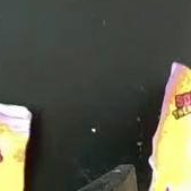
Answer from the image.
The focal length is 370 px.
Could you check which is nearer to the camera, the spot at pixel (x=163, y=143) or the spot at pixel (x=99, y=70)? Return JSON.
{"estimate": "spot at pixel (x=163, y=143)"}
What distance separates the spot at pixel (x=60, y=62) from the camera? (Unit: centimeters) Roughly is fine. Return JSON.
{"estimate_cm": 15}
Measure the spot at pixel (x=163, y=143) to the spot at pixel (x=60, y=62), straight line. (Unit: centimeters) Roughly is fine. Return JSON.
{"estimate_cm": 5}
Let me know the depth of the spot at pixel (x=132, y=89). (Unit: centimeters) Roughly is fine. Return JSON.
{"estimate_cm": 14}
What's the depth to the spot at pixel (x=83, y=0)? (Unit: centimeters) Roughly is fine. Return JSON.
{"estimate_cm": 15}
If you stretched a string from the spot at pixel (x=149, y=131) straight to the spot at pixel (x=99, y=70), how long would it be? (Unit: centimeters) Roughly is fine. Return JSON.
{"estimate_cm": 3}
